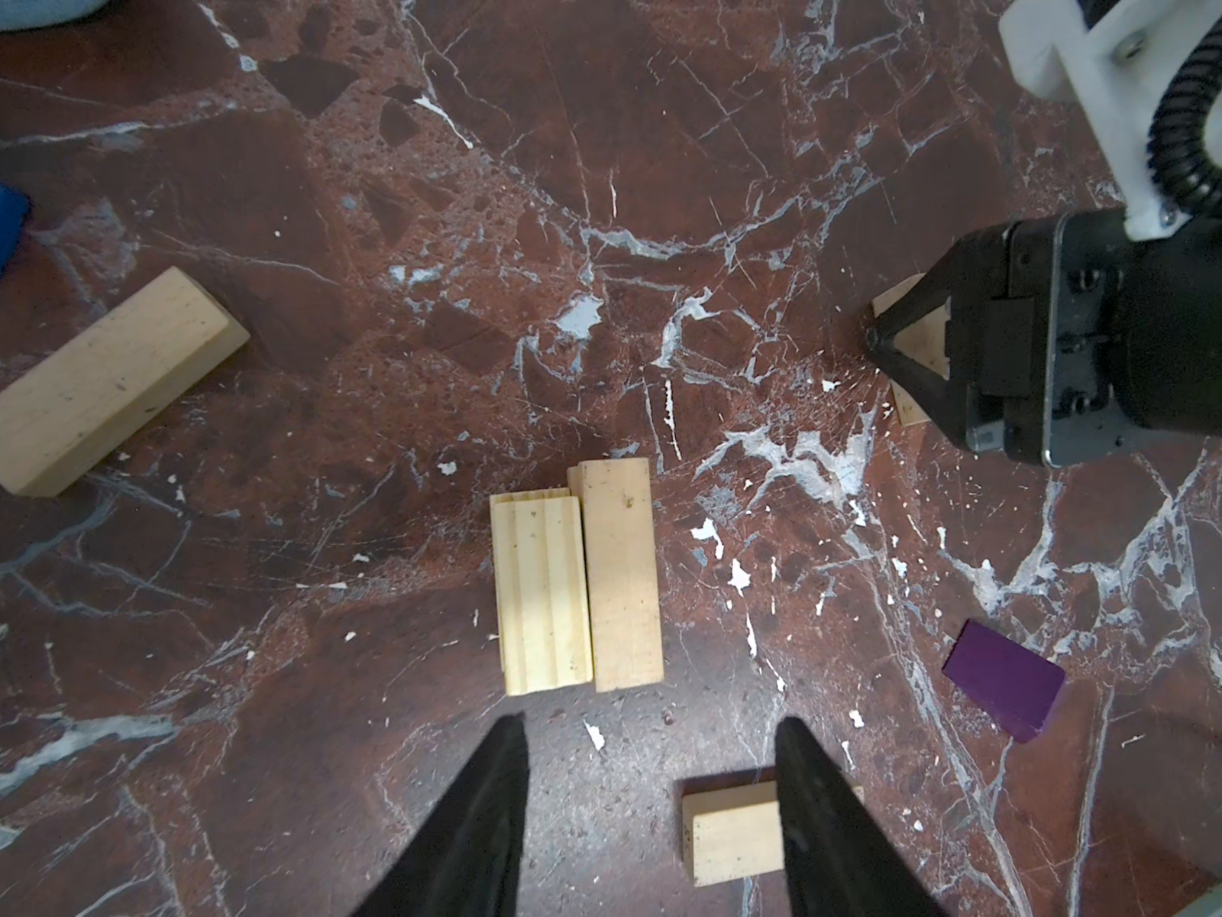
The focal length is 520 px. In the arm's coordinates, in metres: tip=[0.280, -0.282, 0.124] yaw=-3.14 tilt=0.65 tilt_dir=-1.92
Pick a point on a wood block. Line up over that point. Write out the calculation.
Wood block: pixel (46, 428)
Spot straight below the gripper: (587, 651)
Offset right in the picture ~ -0.166 m
Offset up in the picture ~ 0.068 m
Picture right, in the arm's axes = (cos(yaw), sin(yaw)) = (cos(-3.14), sin(-3.14)) = (-1.000, -0.002)
Picture up, in the arm's axes = (-sin(yaw), cos(yaw)) = (0.002, -1.000)
Move = offset right * picture right + offset up * picture up = -0.166 * (-1.000, -0.002) + 0.068 * (0.002, -1.000) = (0.166, -0.068) m
New position = tip + move = (0.280, -0.282) + (0.166, -0.068) = (0.446, -0.350) m
Length of the move = sqrt(0.166**2 + (-0.068)**2) = 0.179 m
Lined up before the move (within 0.02 m)? 0.179 >= 0.02, so no
